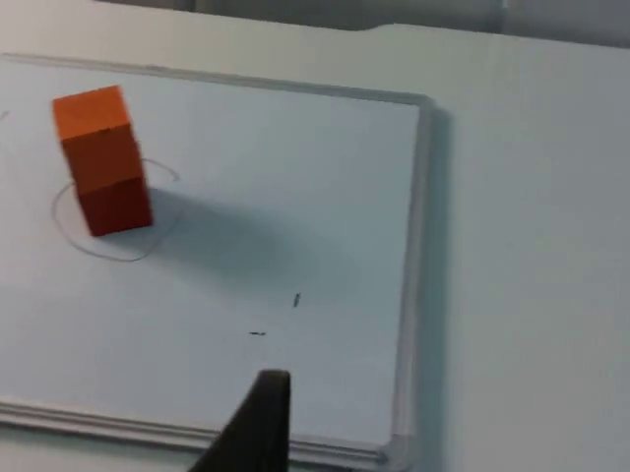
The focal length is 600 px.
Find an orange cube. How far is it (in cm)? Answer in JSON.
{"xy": [93, 122], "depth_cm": 41.7}
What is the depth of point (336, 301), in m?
0.45
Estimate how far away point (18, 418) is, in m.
0.39
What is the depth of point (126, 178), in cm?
45.0
